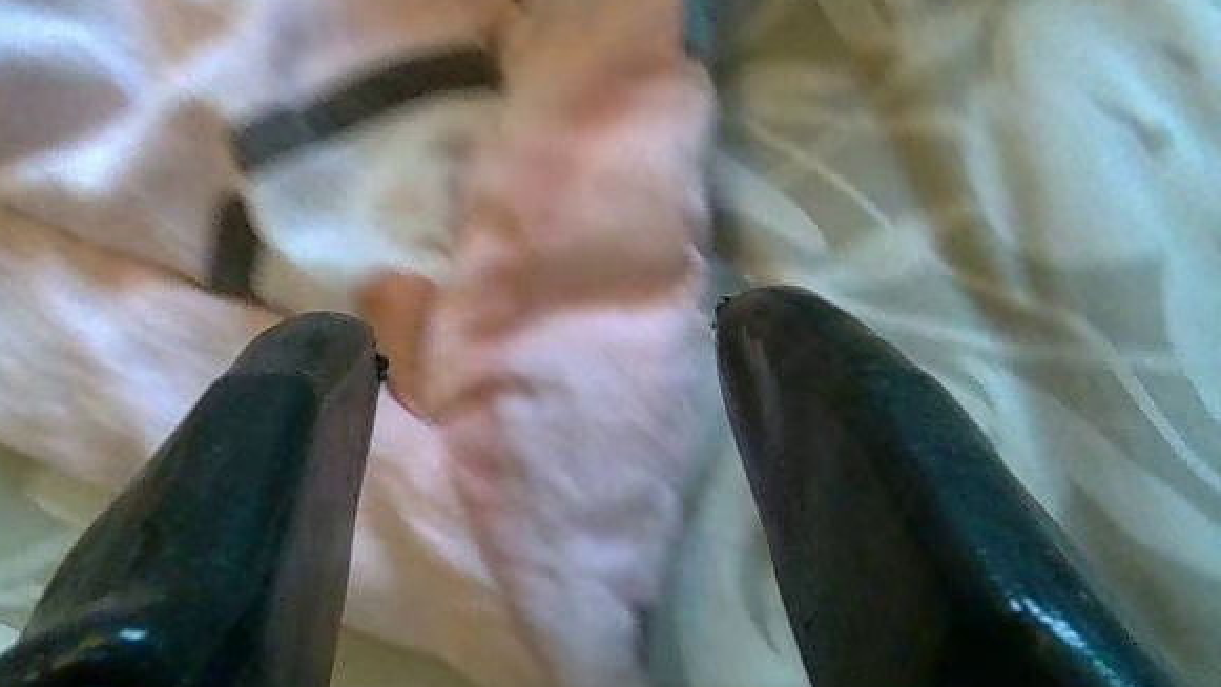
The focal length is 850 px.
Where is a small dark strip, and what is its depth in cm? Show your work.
Location: (368, 97)
Edge pixels: (235, 145), (493, 61)
Apparent span = √((493 − 235)² + (145 − 61)²) = 271 px
Physical span ≈ 5.2 cm
Distance = focal length × physical span / apparent span = 850 × 5.2 / 271 = 16.3 cm
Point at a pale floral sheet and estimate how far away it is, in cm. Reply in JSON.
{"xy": [971, 72], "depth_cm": 16.5}
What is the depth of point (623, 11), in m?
0.15
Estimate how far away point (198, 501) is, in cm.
6.2
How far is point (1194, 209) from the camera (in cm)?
15.1
